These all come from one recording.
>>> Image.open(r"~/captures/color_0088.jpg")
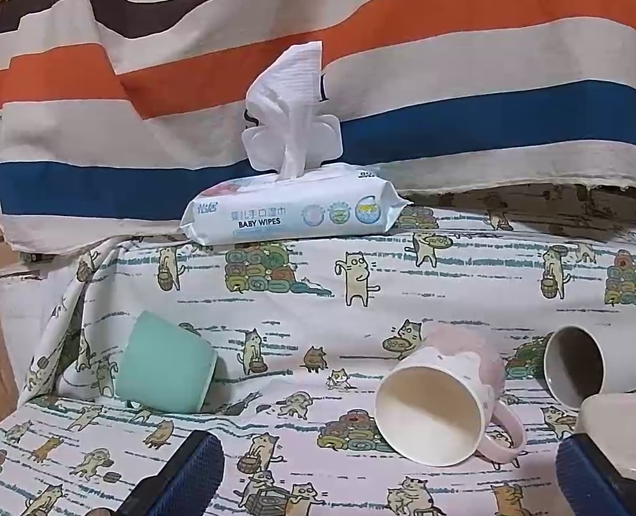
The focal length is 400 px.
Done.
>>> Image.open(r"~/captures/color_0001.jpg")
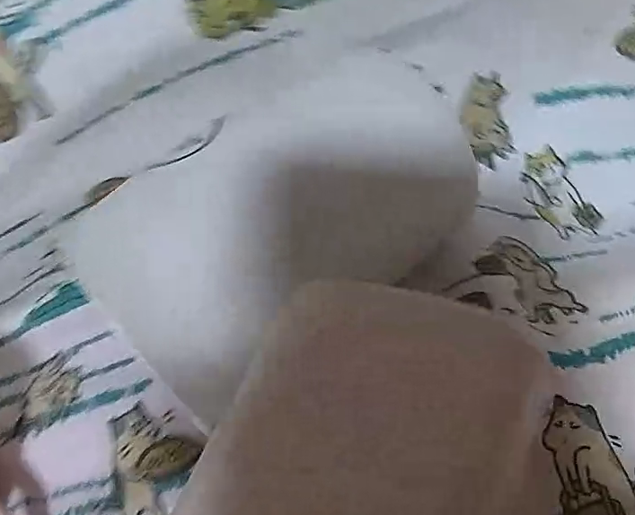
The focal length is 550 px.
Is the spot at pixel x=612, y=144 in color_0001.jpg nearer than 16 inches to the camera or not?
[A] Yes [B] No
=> A
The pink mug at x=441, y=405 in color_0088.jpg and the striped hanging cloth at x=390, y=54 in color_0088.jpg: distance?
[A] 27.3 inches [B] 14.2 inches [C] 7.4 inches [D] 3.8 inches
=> B
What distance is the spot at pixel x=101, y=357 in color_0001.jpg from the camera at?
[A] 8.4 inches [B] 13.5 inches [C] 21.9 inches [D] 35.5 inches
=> A
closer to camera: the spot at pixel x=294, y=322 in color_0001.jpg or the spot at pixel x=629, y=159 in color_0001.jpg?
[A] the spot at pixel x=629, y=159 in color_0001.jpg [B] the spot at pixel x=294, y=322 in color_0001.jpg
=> B
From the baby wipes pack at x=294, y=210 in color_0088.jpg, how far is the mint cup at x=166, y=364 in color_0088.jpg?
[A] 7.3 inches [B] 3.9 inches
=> A
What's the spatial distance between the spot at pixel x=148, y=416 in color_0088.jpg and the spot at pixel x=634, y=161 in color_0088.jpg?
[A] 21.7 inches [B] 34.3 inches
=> A
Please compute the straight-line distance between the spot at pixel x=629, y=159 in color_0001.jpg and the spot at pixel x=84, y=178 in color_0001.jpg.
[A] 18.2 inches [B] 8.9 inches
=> B
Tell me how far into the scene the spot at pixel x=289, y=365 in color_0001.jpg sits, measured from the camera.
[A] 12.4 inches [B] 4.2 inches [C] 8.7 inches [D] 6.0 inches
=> B
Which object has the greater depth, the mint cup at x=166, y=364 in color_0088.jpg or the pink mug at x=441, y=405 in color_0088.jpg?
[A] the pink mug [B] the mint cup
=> B
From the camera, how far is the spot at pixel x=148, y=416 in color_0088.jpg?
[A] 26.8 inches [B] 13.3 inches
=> B
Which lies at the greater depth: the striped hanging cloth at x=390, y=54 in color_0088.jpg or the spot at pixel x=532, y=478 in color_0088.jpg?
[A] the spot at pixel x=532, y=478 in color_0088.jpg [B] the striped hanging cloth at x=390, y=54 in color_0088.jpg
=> B
